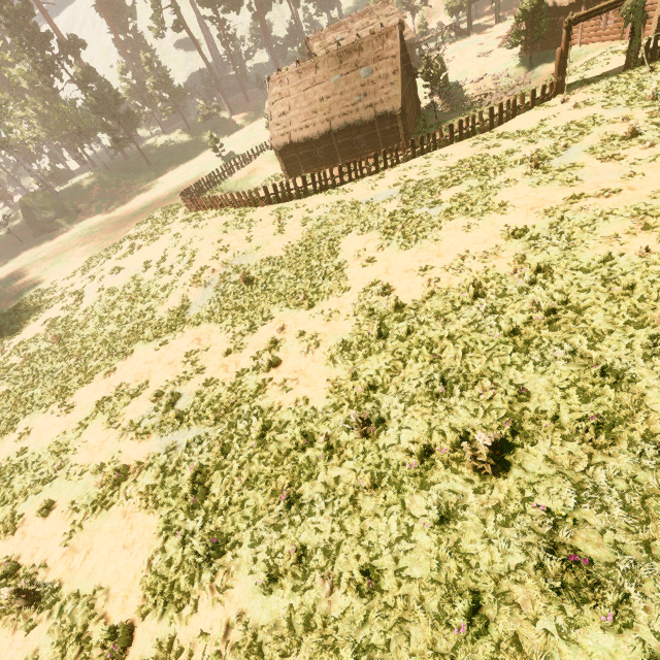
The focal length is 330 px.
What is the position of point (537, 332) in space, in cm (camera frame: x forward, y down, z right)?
(801, 6, 504)

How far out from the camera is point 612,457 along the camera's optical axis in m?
5.25

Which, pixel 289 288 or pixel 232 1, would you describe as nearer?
pixel 289 288

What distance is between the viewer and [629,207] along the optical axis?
1025cm

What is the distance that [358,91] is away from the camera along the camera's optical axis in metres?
27.0

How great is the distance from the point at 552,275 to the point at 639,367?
3.93m

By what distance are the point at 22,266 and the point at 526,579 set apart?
168 feet

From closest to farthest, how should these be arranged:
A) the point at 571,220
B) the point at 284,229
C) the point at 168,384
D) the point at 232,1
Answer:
1. the point at 571,220
2. the point at 168,384
3. the point at 284,229
4. the point at 232,1

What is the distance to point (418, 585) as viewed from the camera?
494cm

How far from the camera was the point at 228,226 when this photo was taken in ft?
69.4

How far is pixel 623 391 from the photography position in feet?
19.5

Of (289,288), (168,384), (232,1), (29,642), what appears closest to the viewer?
(29,642)

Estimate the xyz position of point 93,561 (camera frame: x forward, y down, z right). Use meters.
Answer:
(8.14, 5.71, -5.84)

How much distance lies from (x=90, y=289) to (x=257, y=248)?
1384cm

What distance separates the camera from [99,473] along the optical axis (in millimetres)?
10352

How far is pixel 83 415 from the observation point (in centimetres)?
1357

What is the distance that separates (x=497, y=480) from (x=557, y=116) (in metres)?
21.3

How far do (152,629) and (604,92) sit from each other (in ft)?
95.1

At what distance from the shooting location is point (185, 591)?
648 centimetres

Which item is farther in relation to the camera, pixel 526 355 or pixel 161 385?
pixel 161 385

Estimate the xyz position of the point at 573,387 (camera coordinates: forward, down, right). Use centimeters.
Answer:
(639, 111, 472)

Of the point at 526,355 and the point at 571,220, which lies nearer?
the point at 526,355

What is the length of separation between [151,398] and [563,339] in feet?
44.3
